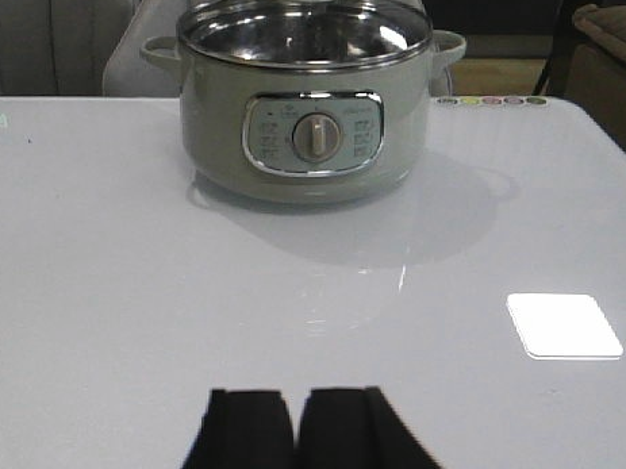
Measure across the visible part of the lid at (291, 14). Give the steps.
Physical size ≈ 23.2 cm
Edges: (190, 11), (430, 20)
Size in pixels = √((430 - 190)² + (20 - 11)²) = 240 px
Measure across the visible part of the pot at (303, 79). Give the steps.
Physical size ≈ 25.5 cm
Edges: (177, 22), (419, 150)
Size in pixels = √((419 - 177)² + (150 - 22)²) = 274 px
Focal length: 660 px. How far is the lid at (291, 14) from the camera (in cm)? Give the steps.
Depth = focal length · physical size / size in pixels = 660 · 23.2 / 240 = 63.8 cm
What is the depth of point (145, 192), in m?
0.655
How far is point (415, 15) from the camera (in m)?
0.652
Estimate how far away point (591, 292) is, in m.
0.526
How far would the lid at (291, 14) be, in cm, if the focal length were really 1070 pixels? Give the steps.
Depth = focal length · physical size / size in pixels = 1070 · 23.2 / 240 = 103.4 cm
